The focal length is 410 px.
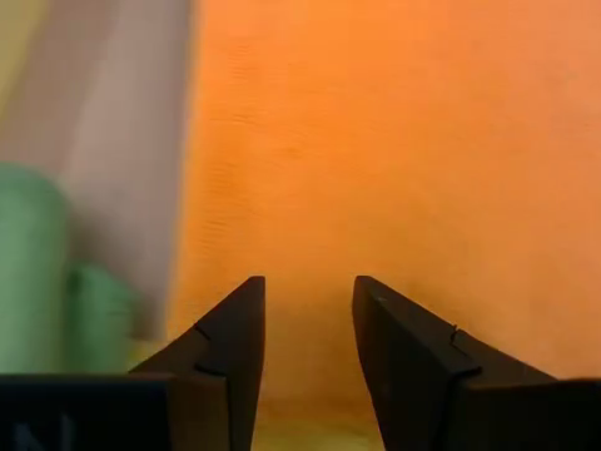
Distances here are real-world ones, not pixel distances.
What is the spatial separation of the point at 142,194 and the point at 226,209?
0.037 meters

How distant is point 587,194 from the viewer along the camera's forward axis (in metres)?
0.120

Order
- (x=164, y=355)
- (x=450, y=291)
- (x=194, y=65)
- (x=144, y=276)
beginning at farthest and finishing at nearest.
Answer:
(x=194, y=65), (x=144, y=276), (x=450, y=291), (x=164, y=355)

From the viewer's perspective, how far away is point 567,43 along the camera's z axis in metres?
0.137

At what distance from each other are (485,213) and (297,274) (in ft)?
0.191

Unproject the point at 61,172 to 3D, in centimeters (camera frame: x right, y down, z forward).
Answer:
(-9.8, -2.2, 15.9)

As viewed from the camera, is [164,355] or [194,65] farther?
[194,65]

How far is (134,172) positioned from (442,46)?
12.1 cm

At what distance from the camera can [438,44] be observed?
5.73 inches

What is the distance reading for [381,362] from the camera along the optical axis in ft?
0.279

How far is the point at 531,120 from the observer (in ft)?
0.427

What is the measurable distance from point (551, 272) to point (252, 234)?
86 mm

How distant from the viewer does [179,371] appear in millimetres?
59

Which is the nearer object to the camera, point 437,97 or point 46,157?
point 437,97

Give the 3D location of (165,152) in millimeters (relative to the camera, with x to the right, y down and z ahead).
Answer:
(-52, -28, 153)

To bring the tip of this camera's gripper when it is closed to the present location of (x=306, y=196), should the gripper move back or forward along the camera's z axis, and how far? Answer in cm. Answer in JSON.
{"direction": "forward", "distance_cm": 2.5}

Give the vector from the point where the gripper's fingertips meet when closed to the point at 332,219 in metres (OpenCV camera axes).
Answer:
(0.008, -0.022, 0.020)

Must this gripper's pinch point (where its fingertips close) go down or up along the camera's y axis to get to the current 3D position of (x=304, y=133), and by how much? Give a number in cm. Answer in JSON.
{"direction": "up", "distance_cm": 5.2}

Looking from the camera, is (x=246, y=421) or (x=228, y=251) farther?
(x=228, y=251)

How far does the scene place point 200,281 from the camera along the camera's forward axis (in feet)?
0.420

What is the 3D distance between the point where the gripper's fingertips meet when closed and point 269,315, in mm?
19

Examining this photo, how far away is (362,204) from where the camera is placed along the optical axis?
0.130 m

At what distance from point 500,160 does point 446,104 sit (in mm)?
26

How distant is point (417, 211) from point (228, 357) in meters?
0.082

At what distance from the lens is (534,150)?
127 mm

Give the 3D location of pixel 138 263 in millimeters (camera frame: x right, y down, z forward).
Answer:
(-57, 14, 139)

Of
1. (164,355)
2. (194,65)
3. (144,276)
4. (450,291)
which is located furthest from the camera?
(194,65)
